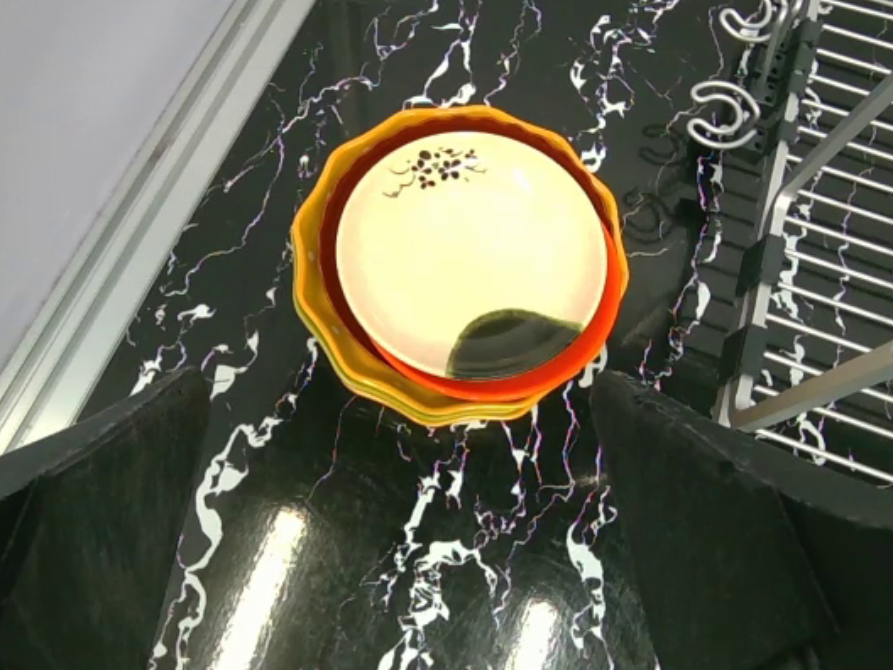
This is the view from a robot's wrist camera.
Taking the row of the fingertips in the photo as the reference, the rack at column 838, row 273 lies above it.
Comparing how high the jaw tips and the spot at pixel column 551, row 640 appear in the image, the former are higher.
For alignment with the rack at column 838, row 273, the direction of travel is right.
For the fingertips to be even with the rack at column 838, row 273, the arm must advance 22.9 cm.
